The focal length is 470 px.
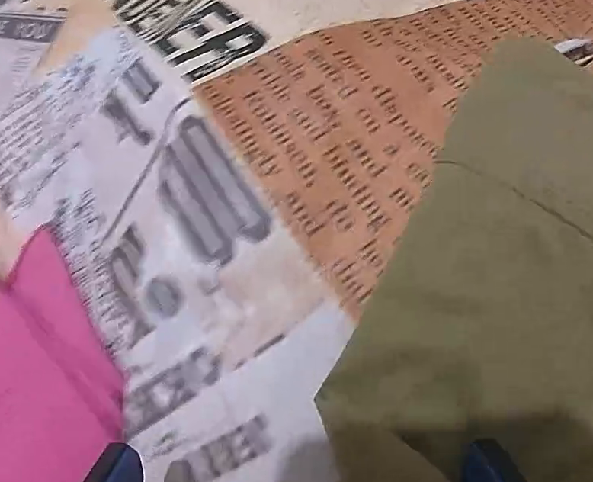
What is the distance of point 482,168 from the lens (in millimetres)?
158

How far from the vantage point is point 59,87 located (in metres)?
0.32

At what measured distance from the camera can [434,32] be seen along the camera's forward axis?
0.21 m

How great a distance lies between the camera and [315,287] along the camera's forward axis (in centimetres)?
16.0

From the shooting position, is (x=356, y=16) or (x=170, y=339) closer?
(x=170, y=339)

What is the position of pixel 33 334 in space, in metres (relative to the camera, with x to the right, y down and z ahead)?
(-0.120, 0.038, 0.186)

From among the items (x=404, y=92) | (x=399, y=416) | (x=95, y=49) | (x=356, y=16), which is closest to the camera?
(x=399, y=416)

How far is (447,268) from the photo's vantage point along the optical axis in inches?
5.56

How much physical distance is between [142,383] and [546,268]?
0.14m

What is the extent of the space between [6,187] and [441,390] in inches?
11.45

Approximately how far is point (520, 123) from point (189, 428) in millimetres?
167

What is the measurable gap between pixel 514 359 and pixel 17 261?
9.28 inches

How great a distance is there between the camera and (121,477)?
8.9 centimetres

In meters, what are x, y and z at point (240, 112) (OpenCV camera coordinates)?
(-0.022, -0.052, 0.182)

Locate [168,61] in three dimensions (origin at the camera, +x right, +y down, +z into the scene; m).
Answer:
(-0.059, -0.087, 0.205)

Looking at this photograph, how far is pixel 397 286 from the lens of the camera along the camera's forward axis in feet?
0.47

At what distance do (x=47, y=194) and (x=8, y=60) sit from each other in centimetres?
21.9

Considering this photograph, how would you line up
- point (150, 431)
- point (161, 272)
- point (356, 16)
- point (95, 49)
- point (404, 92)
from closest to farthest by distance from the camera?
point (150, 431)
point (161, 272)
point (404, 92)
point (356, 16)
point (95, 49)

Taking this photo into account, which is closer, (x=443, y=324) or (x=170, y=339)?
(x=443, y=324)

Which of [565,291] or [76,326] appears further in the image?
[76,326]

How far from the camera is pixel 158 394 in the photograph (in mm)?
150

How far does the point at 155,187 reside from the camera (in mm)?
183

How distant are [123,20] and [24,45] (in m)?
0.10
